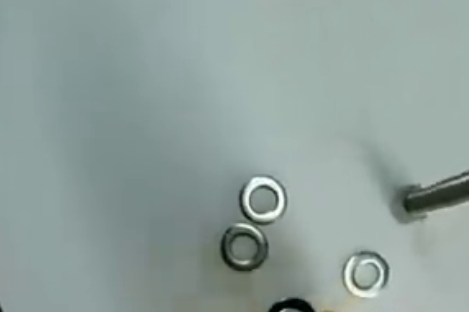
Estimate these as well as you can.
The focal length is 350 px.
the washer seen at <261, 181> width across ... 0.7 in.
